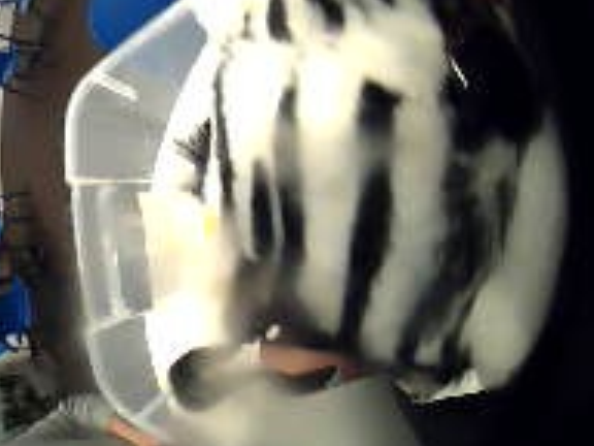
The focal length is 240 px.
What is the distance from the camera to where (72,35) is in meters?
1.052

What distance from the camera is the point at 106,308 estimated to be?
14.6 centimetres

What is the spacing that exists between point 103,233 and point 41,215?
2.577 metres

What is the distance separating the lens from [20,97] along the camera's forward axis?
4.104 feet

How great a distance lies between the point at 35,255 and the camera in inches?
59.96

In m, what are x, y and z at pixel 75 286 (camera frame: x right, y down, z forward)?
(-1.771, 0.680, 1.457)

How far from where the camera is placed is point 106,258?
0.146 meters

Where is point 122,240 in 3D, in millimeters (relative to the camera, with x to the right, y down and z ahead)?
(-136, 20, 160)

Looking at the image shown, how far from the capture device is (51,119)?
1.227m

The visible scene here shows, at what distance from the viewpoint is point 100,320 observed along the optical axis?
0.458 ft

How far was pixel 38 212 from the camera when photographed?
4.681 feet

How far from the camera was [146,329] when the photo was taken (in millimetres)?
182

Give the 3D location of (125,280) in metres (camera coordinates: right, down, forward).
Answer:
(-0.131, 0.054, 0.162)
